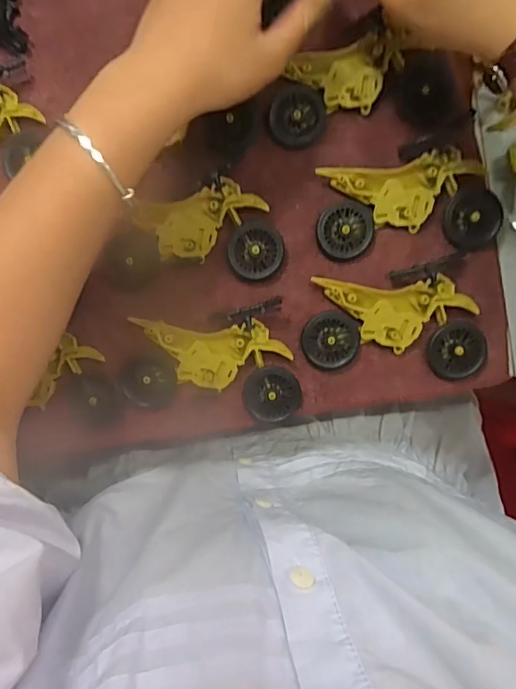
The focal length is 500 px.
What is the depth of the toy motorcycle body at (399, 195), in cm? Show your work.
Edges: (329, 185), (481, 163)
Real size ≈ 10.0 cm
Size in pixels = √((481 - 329)² + (185 - 163)²) = 154 px
Depth = focal length × real size / size in pixels = 500 × 10.0 / 154 = 32.5 cm
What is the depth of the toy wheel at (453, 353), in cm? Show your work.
Edges: (456, 319), (456, 380)
Real size ≈ 4.1 cm
Size in pixels = 380 - 319 = 61 px
Depth = focal length × real size / size in pixels = 500 × 4.1 / 61 = 33.6 cm
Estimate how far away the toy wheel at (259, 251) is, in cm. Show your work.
Edges: (256, 219), (256, 282)
Real size ≈ 4.2 cm
Size in pixels = 282 - 219 = 63 px
Depth = focal length × real size / size in pixels = 500 × 4.2 / 63 = 33.3 cm
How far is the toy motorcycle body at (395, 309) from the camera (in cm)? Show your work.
Edges: (311, 278), (479, 312)
Real size ≈ 11.3 cm
Size in pixels = √((479 - 311)² + (312 - 278)²) = 171 px
Depth = focal length × real size / size in pixels = 500 × 11.3 / 171 = 33.0 cm
